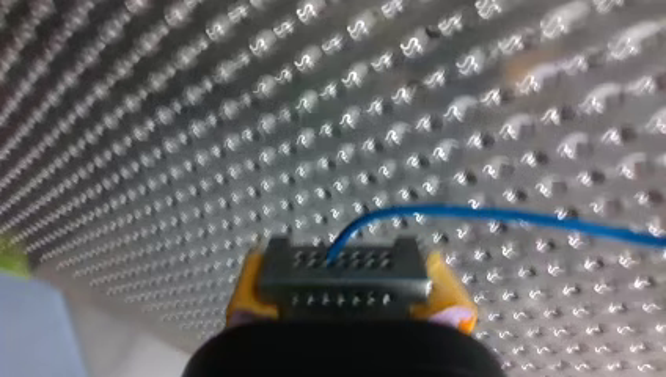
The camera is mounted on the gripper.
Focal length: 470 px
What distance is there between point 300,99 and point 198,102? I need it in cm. 5.8 centimetres
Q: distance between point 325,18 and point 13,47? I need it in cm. 19.4 centimetres
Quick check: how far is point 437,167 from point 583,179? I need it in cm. 5.3 centimetres
